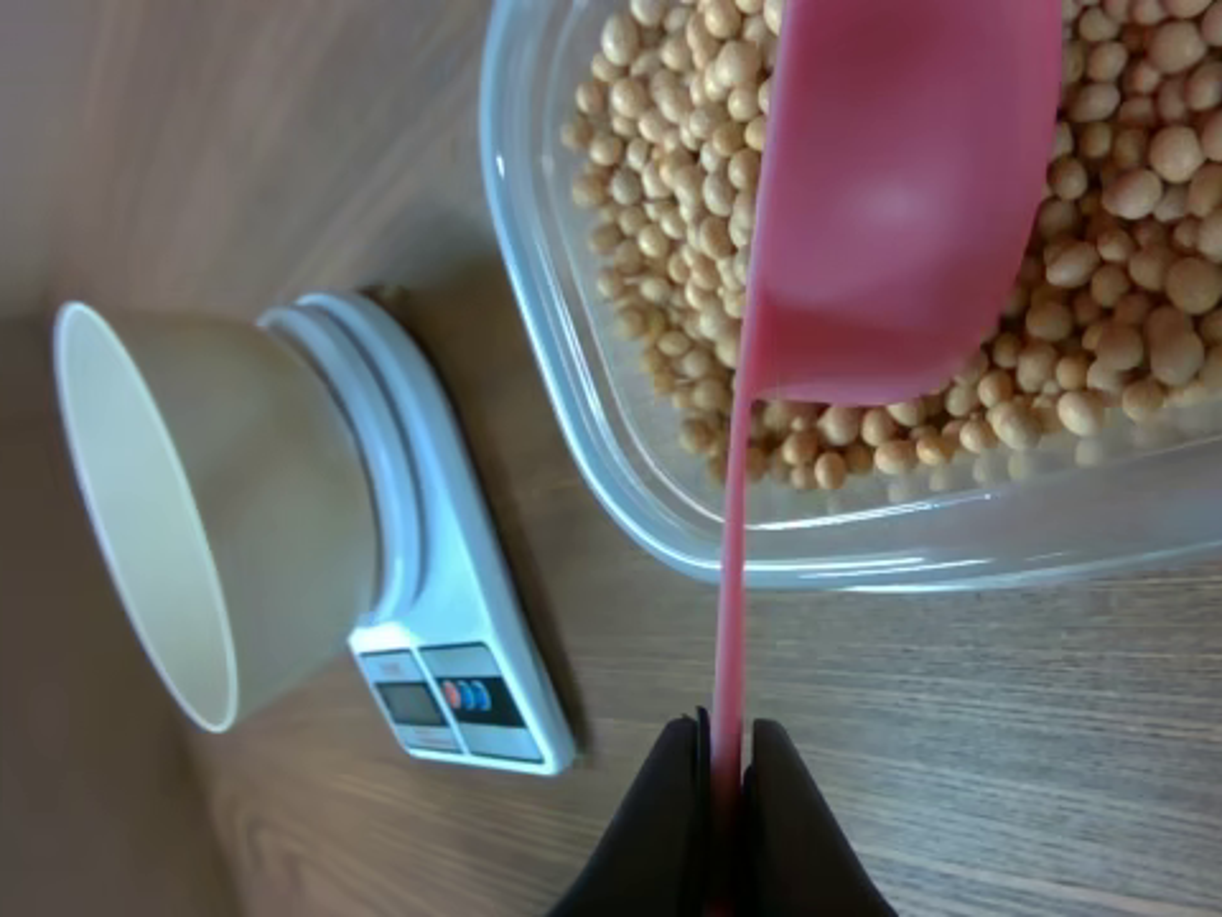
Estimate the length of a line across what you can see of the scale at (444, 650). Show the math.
Physical size: about 21.2 cm
Edge pixels: (313, 294), (488, 764)
Size in the image = sqrt((488 - 313)^2 + (764 - 294)^2) = 502 px
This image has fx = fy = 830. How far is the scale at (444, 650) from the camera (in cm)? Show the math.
Distance = focal length * physical size / size in the image = 830 * 21.2 / 502 = 35.1 cm
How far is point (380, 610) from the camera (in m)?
0.332
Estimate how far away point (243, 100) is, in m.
0.400
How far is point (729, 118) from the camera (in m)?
0.143
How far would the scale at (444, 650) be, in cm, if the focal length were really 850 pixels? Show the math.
Distance = focal length * physical size / size in the image = 850 * 21.2 / 502 = 35.9 cm
